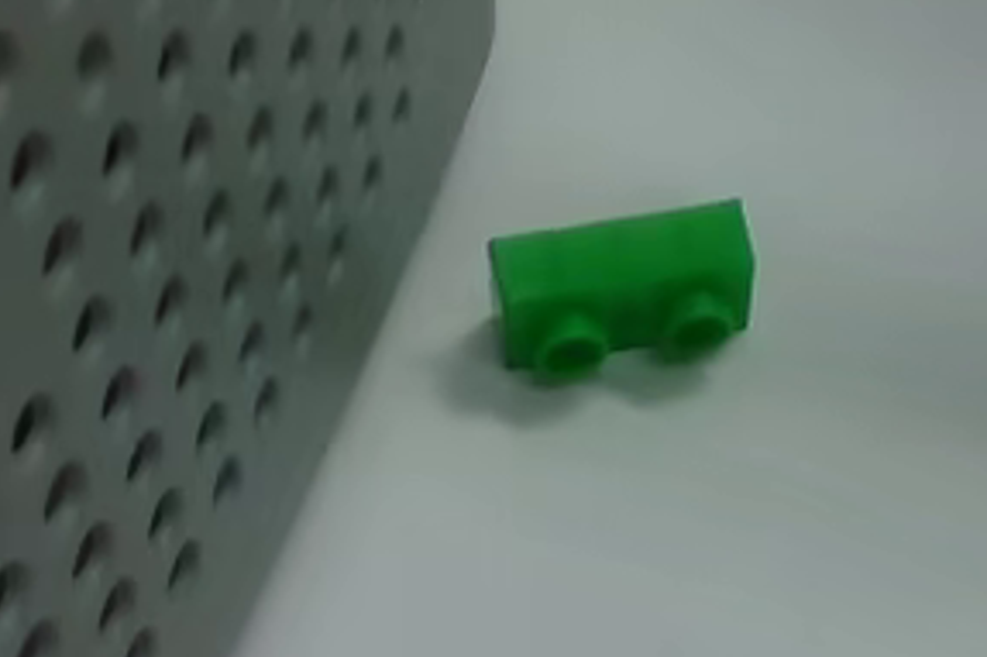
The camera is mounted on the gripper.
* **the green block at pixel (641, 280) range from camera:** 25 centimeters
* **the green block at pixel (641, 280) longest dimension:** 3 centimeters
